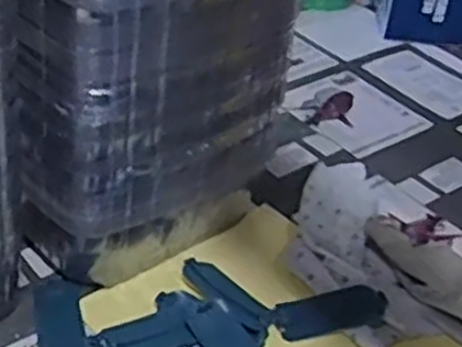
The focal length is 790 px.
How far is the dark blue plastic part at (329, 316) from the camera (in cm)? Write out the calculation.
Edges: (271, 324), (387, 302)
Actual size ≈ 8.8 cm
Size in the image = √((387 - 271)² + (324 - 302)²) = 118 px
Distance from the camera = focal length × actual size / size in the image = 790 × 8.8 / 118 = 58.9 cm
